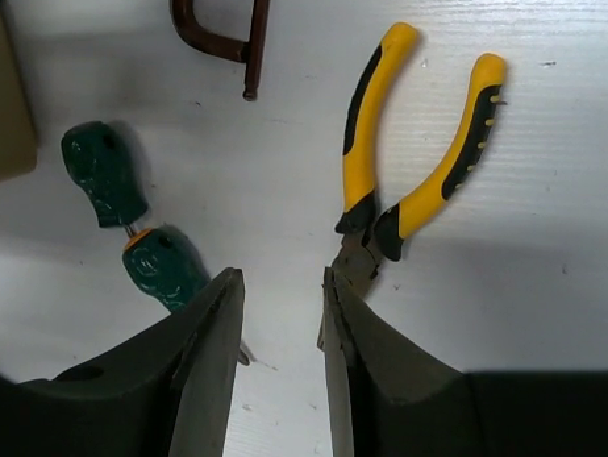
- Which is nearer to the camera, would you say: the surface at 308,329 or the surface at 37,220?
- the surface at 308,329
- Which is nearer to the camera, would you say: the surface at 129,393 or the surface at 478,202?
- the surface at 129,393
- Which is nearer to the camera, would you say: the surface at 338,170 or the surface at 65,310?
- the surface at 338,170
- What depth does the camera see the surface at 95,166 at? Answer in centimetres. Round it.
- approx. 28 centimeters
